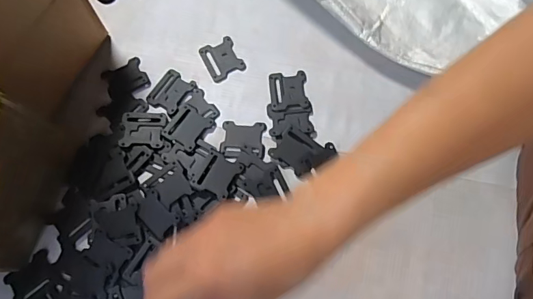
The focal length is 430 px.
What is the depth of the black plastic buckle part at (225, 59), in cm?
52.6
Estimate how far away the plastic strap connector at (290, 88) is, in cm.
50.7
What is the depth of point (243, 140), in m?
0.488
